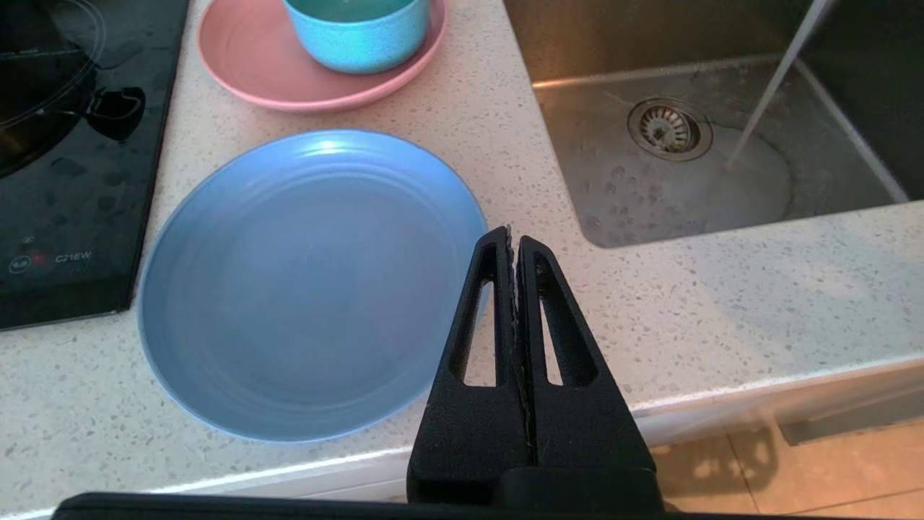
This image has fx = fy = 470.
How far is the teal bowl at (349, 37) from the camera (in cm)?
35.4
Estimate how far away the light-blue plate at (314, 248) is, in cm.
29.3
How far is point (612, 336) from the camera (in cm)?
28.2
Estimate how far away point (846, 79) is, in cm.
65.8
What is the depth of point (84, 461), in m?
0.253
